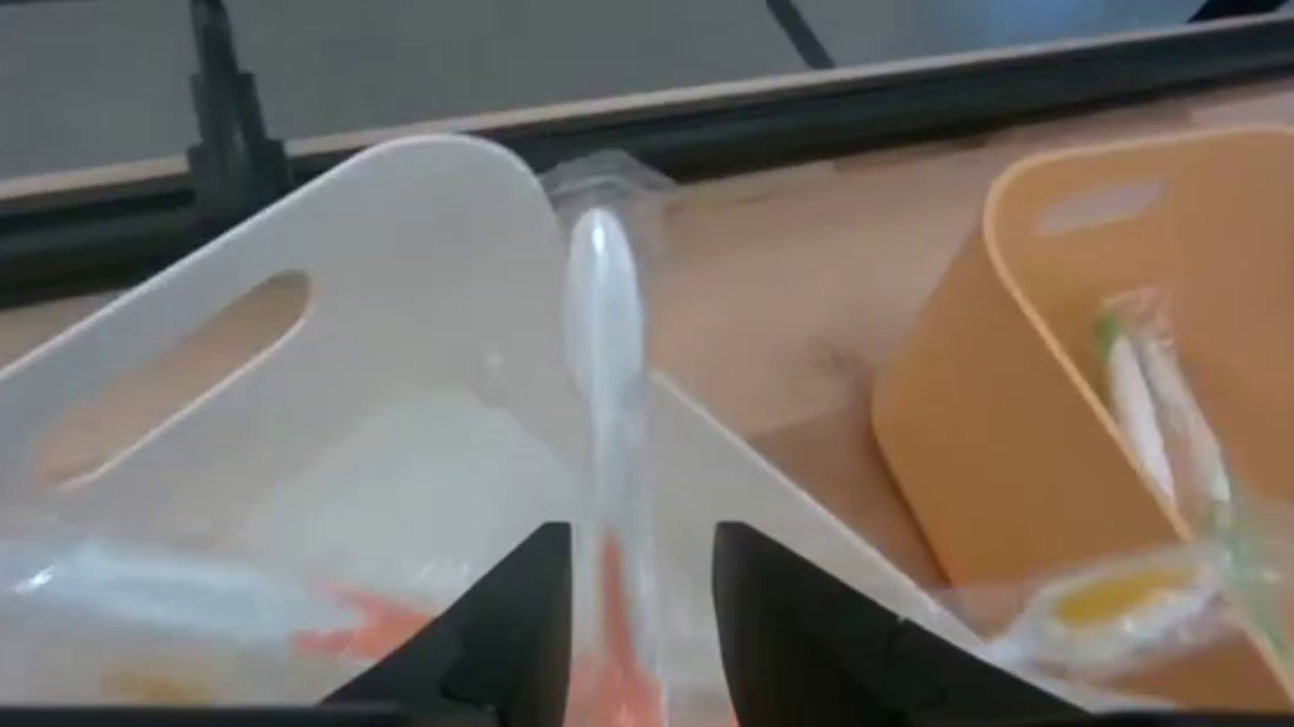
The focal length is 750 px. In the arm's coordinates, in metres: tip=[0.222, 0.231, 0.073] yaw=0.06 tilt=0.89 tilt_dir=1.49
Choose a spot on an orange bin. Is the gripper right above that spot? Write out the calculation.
Orange bin: at (1174, 211)
Spot straight below the gripper: (638, 578)
Offset right in the image ≈ 0.166 m
Offset up in the image ≈ 0.123 m
Image right, in the arm's axes = (cos(yaw), sin(yaw)) = (cos(0.06), sin(0.06)) = (0.998, 0.060)
Image up, in the arm's axes = (-sin(yaw), cos(yaw)) = (-0.060, 0.998)
Move = offset right · image right + offset up · image up = 0.166 · (0.998, 0.060) + 0.123 · (-0.060, 0.998) = (0.158, 0.133) m
New position = tip + move = (0.222, 0.231) + (0.158, 0.133) = (0.380, 0.364) m
Length of the move = √(0.158² + 0.133²) = 0.207 m
Lined up (within 0.02 m)? 0.207 ≥ 0.02, so no
